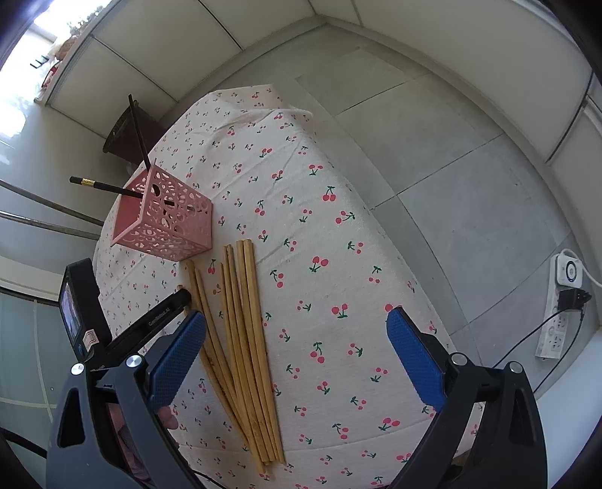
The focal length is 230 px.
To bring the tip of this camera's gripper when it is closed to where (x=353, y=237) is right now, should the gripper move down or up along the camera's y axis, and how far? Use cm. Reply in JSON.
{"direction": "up", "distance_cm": 4.6}

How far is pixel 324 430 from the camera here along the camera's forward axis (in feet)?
0.521

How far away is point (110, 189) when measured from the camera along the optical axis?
200 mm

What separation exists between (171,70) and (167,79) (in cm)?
4.6

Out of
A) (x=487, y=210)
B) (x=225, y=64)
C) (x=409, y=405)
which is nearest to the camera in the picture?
(x=409, y=405)

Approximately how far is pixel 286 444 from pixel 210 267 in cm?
21.2

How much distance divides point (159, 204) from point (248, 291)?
124 mm

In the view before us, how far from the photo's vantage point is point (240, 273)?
0.752 feet

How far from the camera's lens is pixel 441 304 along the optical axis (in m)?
0.364

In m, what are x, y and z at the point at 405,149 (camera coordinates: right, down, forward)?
(0.250, -0.230, 0.460)

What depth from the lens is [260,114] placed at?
0.295 m

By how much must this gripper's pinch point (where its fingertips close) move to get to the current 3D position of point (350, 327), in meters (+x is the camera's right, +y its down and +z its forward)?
(0.042, 0.027, 0.048)

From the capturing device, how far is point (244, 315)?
217 mm

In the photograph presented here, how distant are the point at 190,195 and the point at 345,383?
249 mm

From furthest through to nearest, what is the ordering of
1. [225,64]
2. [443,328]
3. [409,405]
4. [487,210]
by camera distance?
[225,64]
[487,210]
[443,328]
[409,405]

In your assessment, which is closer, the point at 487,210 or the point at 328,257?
the point at 328,257

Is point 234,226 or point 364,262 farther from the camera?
point 234,226

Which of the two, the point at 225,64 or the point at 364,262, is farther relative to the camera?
the point at 225,64

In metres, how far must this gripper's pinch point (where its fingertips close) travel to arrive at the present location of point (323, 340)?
0.071

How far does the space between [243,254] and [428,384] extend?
0.672ft

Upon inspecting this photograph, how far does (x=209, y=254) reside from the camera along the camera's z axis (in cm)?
26.0

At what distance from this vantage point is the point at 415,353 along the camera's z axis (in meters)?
0.078

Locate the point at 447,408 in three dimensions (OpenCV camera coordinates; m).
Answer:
(0.043, 0.045, 0.043)

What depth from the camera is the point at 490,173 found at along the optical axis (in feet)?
1.187

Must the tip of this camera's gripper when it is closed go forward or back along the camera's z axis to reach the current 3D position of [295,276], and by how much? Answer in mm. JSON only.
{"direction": "forward", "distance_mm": 79}

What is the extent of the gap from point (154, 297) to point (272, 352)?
8.36 inches

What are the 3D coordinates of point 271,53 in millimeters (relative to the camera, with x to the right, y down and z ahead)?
(-125, -938, 819)
